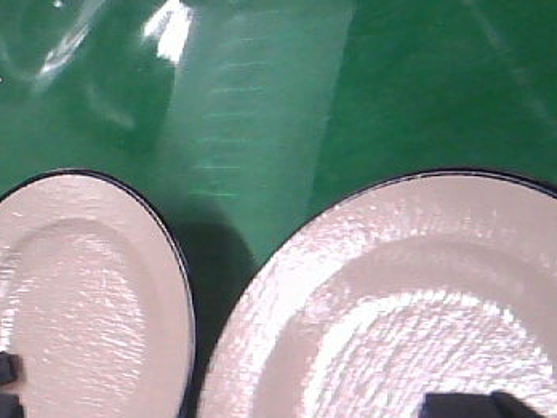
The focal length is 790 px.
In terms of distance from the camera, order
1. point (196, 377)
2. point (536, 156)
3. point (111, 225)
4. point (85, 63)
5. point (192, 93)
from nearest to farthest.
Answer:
point (536, 156), point (196, 377), point (111, 225), point (192, 93), point (85, 63)

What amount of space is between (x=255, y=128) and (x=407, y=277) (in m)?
0.179

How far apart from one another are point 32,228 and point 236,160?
148 mm

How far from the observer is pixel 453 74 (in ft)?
1.411

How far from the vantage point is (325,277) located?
0.389 m

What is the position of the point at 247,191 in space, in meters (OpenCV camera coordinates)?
(-0.020, -0.011, 0.490)

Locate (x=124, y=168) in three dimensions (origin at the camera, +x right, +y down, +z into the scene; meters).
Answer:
(-0.115, -0.030, 0.582)

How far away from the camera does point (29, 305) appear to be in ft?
1.739

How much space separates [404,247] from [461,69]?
4.43 inches

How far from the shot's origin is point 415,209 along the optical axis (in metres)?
0.373

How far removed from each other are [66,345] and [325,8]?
0.273m

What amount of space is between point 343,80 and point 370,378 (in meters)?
0.194

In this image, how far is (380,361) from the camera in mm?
361

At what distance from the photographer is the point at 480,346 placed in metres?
0.337

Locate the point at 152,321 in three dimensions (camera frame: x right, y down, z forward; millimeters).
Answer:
(-73, 65, 450)

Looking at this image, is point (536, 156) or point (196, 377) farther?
point (196, 377)

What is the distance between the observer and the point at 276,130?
1.630ft

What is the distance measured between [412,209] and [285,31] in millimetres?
204

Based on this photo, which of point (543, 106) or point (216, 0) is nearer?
point (543, 106)

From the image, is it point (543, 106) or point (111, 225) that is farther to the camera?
point (111, 225)

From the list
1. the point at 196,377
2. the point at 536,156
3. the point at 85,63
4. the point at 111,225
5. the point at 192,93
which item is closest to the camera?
the point at 536,156

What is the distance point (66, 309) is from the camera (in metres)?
0.511

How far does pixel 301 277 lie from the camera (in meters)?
0.395
